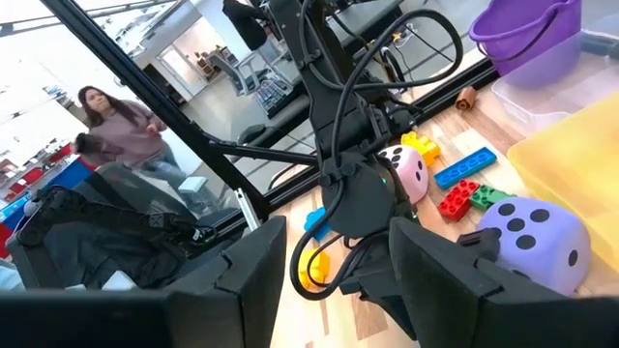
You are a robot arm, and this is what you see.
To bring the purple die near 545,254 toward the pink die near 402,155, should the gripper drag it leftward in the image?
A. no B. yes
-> B
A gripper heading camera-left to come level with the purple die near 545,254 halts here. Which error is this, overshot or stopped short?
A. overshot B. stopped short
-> A
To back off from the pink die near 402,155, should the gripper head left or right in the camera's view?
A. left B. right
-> A
